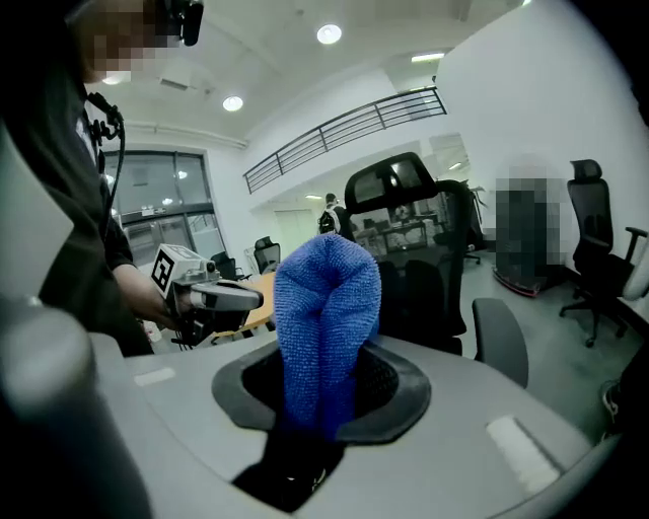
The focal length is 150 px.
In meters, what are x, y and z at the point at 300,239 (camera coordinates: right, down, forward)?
(-1.041, -0.529, 6.556)

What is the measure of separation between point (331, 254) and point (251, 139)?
6.115m

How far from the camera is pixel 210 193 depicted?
3.750 m

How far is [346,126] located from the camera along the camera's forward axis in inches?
125.36

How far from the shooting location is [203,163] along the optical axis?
358.2cm

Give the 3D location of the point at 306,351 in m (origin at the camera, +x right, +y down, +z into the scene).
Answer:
(-0.009, 0.050, 0.069)

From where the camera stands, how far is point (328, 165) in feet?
11.872

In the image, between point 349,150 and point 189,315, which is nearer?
point 189,315

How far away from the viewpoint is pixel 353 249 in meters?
0.085

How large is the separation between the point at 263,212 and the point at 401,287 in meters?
5.472

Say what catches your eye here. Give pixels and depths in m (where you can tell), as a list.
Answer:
- armrest [500, 340]
- cloth [326, 315]: 0.077 m

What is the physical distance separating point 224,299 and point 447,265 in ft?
1.977

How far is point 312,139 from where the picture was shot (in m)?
3.546

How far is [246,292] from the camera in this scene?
201mm

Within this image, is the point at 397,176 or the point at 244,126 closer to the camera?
the point at 397,176

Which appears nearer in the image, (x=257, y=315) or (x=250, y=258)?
(x=257, y=315)

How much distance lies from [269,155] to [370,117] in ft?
10.034

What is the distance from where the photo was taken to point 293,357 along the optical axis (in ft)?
0.220
